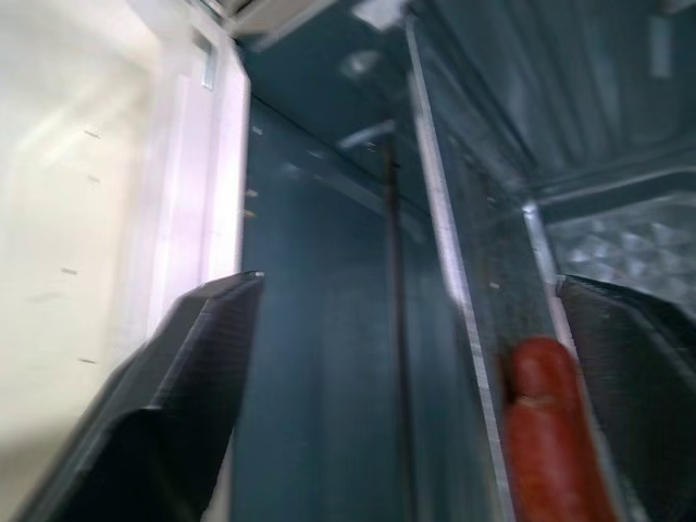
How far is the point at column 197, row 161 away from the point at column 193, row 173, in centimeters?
0.5 cm
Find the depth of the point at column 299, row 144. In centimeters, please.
20.2 cm
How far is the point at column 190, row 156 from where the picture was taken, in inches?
6.1 in
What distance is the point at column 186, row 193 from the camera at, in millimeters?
150 mm
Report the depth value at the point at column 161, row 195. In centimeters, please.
14.8 cm
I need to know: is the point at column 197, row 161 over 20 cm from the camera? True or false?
false
